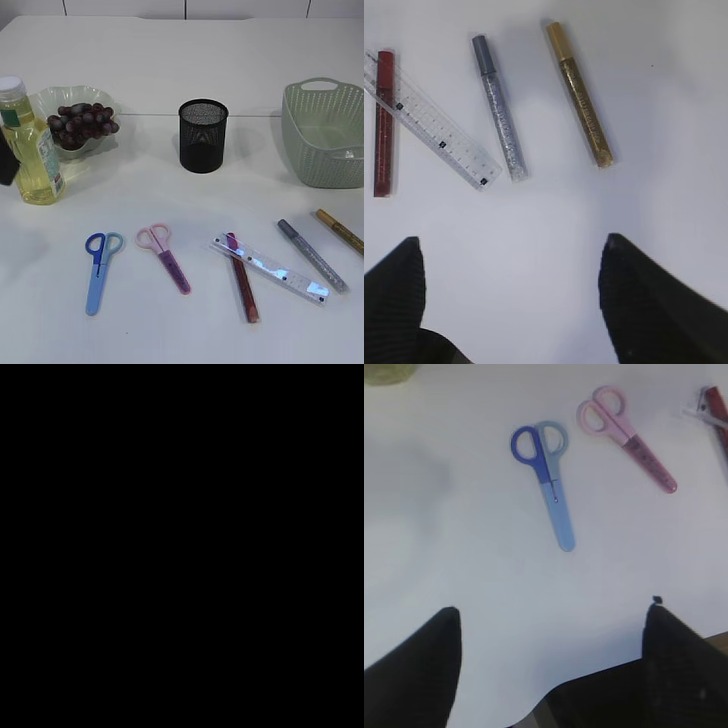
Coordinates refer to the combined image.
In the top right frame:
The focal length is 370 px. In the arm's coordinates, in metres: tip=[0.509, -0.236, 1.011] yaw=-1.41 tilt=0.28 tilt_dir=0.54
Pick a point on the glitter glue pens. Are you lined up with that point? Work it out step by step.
Glitter glue pens: pixel (499, 106)
Where the gripper would land: (531, 156)
Gap right in the picture: about -0.027 m
Gap up in the picture: about 0.044 m
Picture right, in the arm's axes = (cos(yaw), sin(yaw)) = (cos(-1.41), sin(-1.41)) = (0.160, -0.987)
Picture up, in the arm's axes = (-sin(yaw), cos(yaw)) = (0.987, 0.160)
Move = gap right * picture right + gap up * picture up = -0.027 * (0.160, -0.987) + 0.044 * (0.987, 0.160) = (0.039, 0.034) m
New position = tip + move = (0.509, -0.236) + (0.039, 0.034) = (0.548, -0.202) m
Length of the move = sqrt(0.039^2 + 0.034^2) = 0.052 m
Lined up (within 0.02 m)? 0.052 >= 0.02, so no
